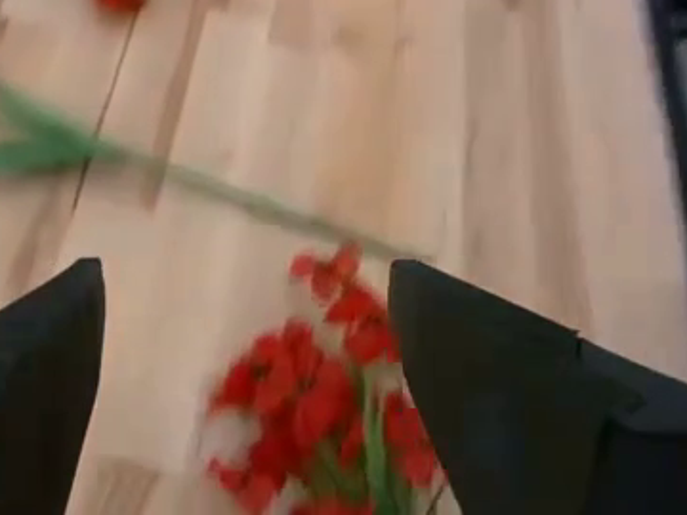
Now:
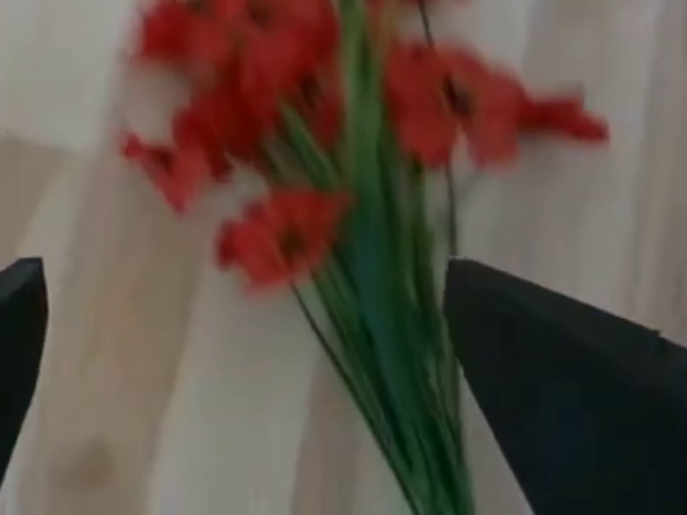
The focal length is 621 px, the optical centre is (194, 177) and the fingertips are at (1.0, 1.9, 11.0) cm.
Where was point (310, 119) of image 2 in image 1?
[338, 452]
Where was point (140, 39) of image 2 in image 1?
[218, 393]
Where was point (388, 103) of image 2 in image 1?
[387, 445]
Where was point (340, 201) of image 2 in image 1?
[365, 508]
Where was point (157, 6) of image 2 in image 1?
[231, 372]
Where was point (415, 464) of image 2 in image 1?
out of view
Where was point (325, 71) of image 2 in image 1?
[345, 420]
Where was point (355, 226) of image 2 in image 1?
out of view
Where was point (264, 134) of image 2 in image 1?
[304, 460]
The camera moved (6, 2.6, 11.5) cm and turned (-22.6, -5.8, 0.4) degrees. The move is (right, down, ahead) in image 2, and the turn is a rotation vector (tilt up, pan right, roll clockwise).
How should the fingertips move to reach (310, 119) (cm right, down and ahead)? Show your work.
Match in image 1: (338, 452)
Lens distortion: small
Without the rotation = (338, 452) rotated by (22.6, 5.8, -0.4) degrees = (392, 193)
Disparity in x = 392 - 310 = 82 px
Pixels from centre = 392 - 194 = 198 px
Depth = (focal length · move right - pixels from centre · move ahead) / disparity = (621 · 6 - 198 · 11.5) / 82 = (3726 - 2277) / 82 = 1449 / 82 = 17.7 cm
Right of the camera = (x - centre x) · depth / focal length = (310 - 194) · 17.7 / 621 = 3.3 cm
Down from the camera = (y - centre y) · depth / focal length = (119 - 177) · 17.7 / 621 = -1.7 cm
Offset = (right, down, depth) - fingertips = (3.3, -1.7, 17.7) - (1.0, 1.9, 11.0) = (2.3, -3.6, 6.7) cm
If I closed now, would that point be between the fingertips? no
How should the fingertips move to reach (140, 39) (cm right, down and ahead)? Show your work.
Match in image 1: (218, 393)
Lens distortion: small
Without the rotation = (218, 393) rotated by (22.6, 5.8, -0.4) degrees = (280, 140)
Disparity in x = 280 - 140 = 140 px
Pixels from centre = 280 - 194 = 86 px
Depth = (focal length · move right - pixels from centre · move ahead) / disparity = (621 · 6 - 86 · 11.5) / 140 = (3726 - 989) / 140 = 2737 / 140 = 19.6 cm
Right of the camera = (x - centre x) · depth / focal length = (140 - 194) · 19.6 / 621 = -1.7 cm
Down from the camera = (y - centre y) · depth / focal length = (39 - 177) · 19.6 / 621 = -4.4 cm
Offset = (right, down, depth) - fingertips = (-1.7, -4.4, 19.6) - (1.0, 1.9, 11.0) = (-2.7, -6.3, 8.6) cm
If I closed now, would that point be between the fingertips? no
